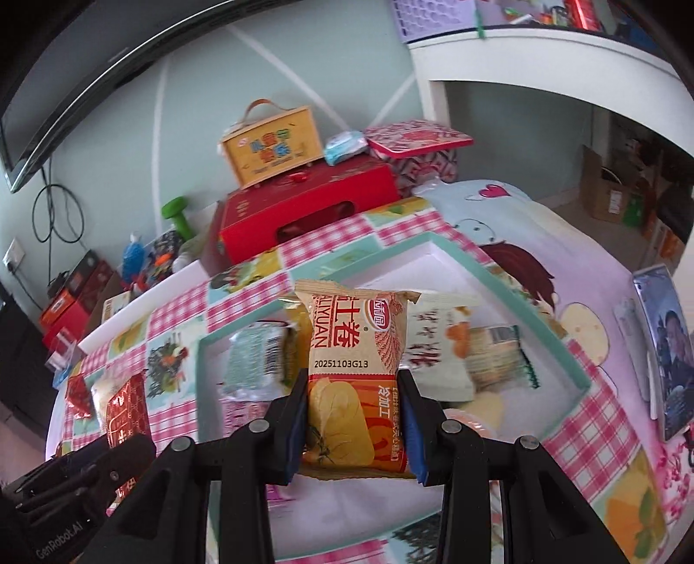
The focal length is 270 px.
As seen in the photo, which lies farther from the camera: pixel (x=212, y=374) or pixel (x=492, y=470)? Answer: Pixel (x=212, y=374).
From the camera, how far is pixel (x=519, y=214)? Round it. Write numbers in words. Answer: Thirty-one centimetres.
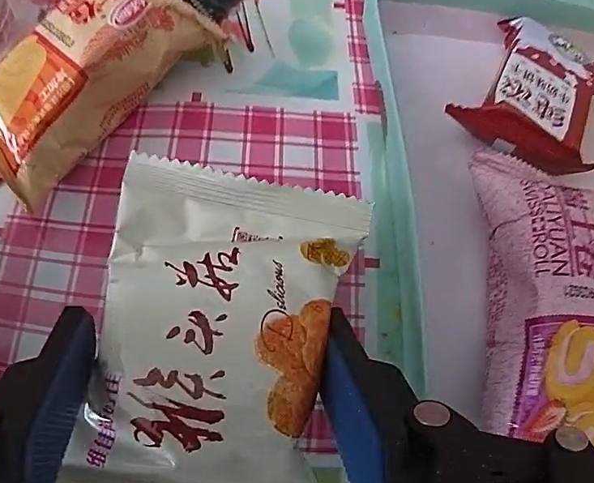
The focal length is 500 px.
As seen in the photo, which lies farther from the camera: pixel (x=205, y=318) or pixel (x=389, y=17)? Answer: Pixel (x=389, y=17).
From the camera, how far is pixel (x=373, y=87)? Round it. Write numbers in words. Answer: Twenty centimetres.
